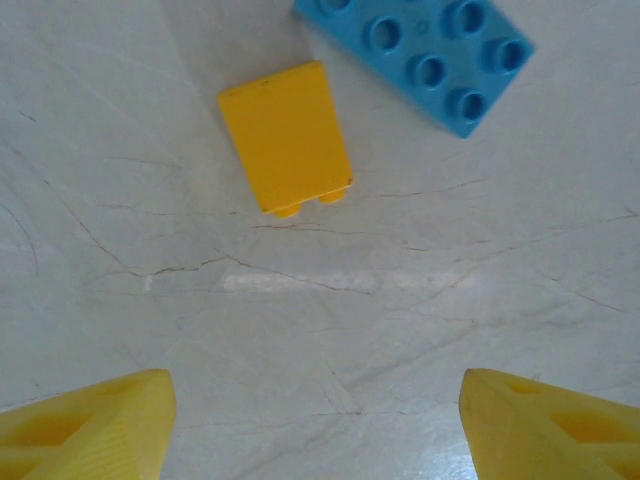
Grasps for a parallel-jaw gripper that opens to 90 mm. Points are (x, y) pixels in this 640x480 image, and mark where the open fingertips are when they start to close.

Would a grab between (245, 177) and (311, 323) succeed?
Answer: No

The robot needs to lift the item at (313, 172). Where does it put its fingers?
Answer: [[210, 169], [368, 115]]

